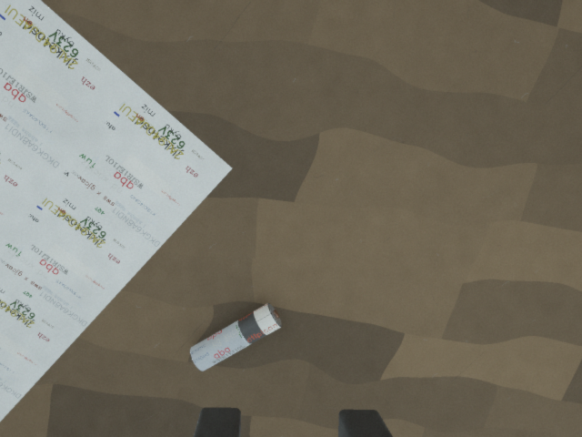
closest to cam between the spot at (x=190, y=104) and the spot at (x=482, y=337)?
Looking at the spot at (x=190, y=104) and the spot at (x=482, y=337), what sits nearer the lens is the spot at (x=190, y=104).
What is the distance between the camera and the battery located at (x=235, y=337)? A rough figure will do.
In camera coordinates, the battery located at (x=235, y=337) has a depth of 10 in.
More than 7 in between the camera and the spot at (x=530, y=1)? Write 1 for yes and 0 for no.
1
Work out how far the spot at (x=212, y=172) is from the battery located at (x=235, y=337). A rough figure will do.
The straight-line distance between the spot at (x=212, y=172) and the battery located at (x=235, y=337) is 3 in.
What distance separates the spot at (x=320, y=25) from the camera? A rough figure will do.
By my estimate, the spot at (x=320, y=25) is 9 in from the camera.
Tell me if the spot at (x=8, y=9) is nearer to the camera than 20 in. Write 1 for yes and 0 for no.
1
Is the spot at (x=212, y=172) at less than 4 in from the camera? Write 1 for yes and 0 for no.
0
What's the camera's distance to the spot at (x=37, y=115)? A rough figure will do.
The spot at (x=37, y=115) has a depth from the camera of 9 in.
